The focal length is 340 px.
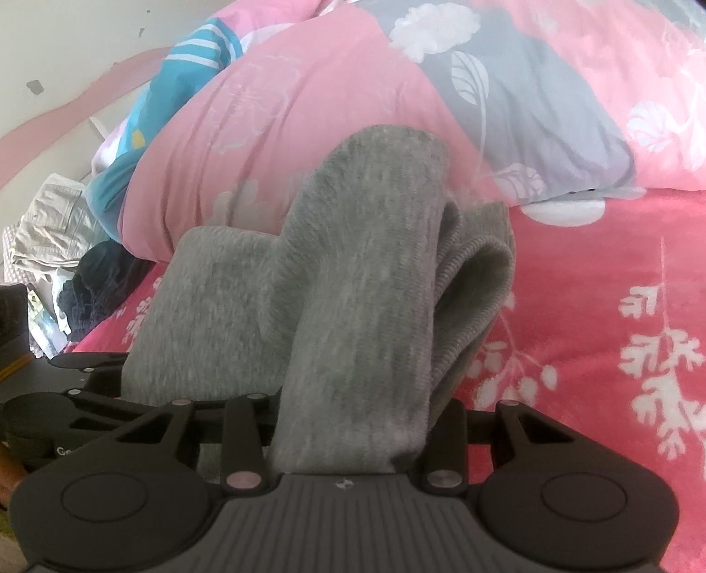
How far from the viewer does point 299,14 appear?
379 mm

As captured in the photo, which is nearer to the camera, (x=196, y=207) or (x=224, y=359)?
(x=224, y=359)

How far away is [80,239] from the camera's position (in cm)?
55.7

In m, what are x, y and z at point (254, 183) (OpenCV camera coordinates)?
(-0.104, -0.110, 0.342)

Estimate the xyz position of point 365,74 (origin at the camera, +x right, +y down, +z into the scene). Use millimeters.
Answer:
(13, -212, 293)

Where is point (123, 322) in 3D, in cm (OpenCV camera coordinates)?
(-36.8, 5.5, 45.8)

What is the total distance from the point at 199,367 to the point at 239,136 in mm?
286

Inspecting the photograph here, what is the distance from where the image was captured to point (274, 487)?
5.4 cm

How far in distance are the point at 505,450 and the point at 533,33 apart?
36.4 centimetres

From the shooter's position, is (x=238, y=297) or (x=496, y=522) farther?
(x=238, y=297)

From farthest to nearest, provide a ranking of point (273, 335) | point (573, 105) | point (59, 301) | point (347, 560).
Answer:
point (59, 301)
point (573, 105)
point (273, 335)
point (347, 560)

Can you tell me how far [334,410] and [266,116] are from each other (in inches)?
13.34

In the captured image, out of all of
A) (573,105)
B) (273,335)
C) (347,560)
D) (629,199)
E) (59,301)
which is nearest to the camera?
(347,560)

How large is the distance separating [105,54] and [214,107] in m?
1.32

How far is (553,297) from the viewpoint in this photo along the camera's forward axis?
0.24 metres

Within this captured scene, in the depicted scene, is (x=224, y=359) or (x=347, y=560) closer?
(x=347, y=560)

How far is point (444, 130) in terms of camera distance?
27.7cm

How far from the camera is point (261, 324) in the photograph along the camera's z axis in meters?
0.14

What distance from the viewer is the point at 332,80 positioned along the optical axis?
0.30 m

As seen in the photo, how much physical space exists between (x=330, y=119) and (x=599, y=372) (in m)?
0.31

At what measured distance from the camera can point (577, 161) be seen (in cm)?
24.8

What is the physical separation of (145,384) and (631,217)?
1.399ft

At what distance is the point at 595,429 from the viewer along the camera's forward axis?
0.15 metres
